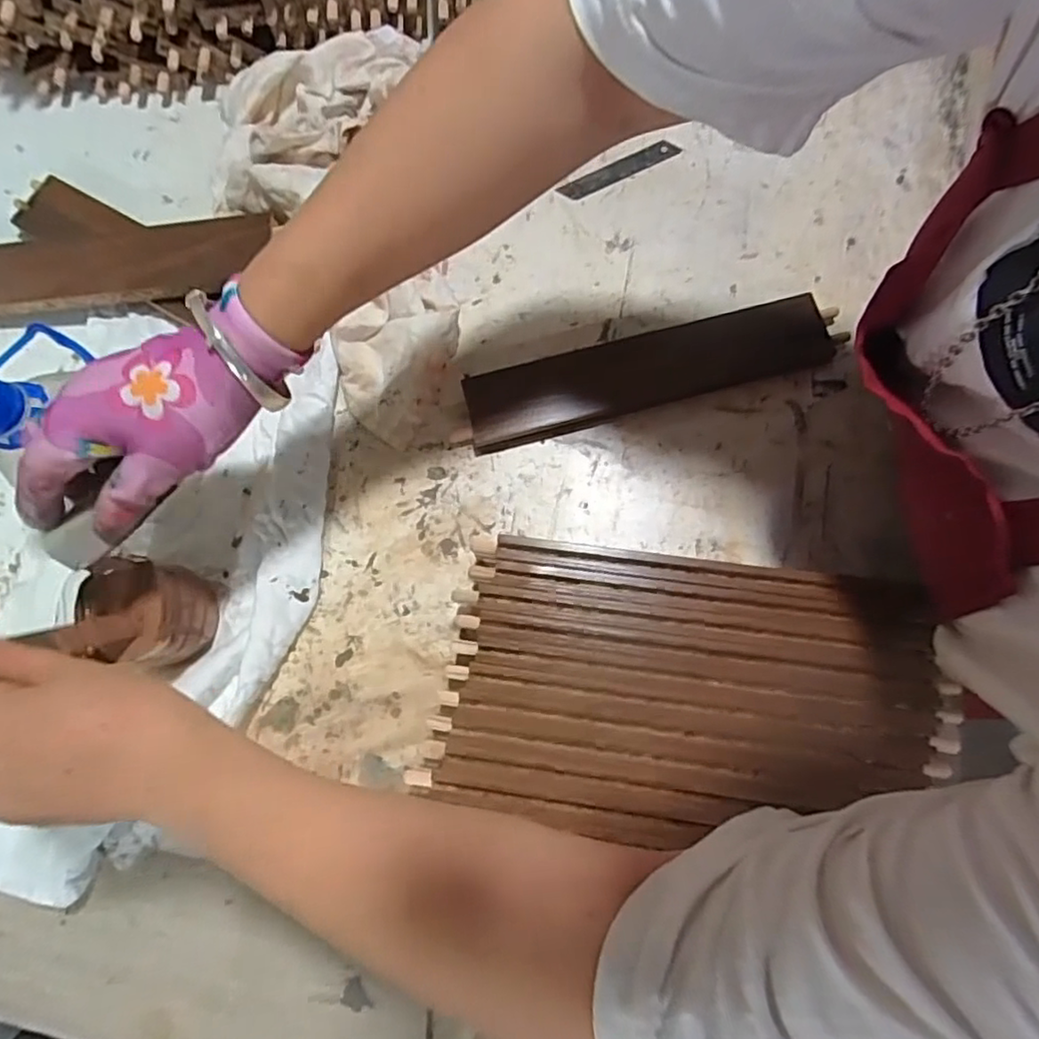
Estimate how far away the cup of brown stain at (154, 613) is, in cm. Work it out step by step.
Opposite edges: (75, 615), (219, 615)
Real size ≈ 9.1 cm
Apparent size = 219 - 75 = 144 px
Focal length ≈ 630 px
Distance = focal length · real size / apparent size = 630 · 9.1 / 144 = 39.8 cm
